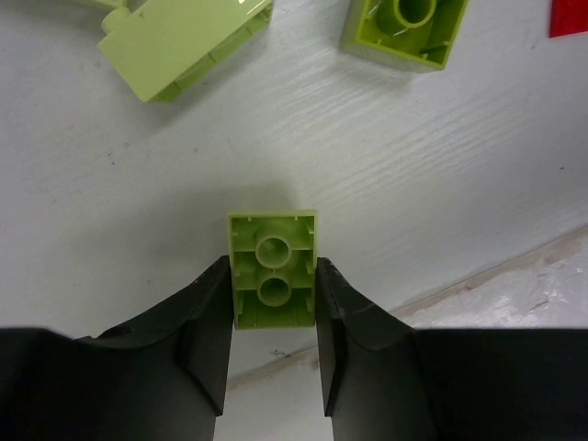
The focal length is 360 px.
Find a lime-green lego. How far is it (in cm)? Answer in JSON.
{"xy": [272, 245], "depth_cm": 13.1}
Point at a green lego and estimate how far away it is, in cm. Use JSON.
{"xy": [162, 46], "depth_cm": 9.7}
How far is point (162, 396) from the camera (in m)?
0.063
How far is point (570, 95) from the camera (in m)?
0.146
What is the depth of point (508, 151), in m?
0.152
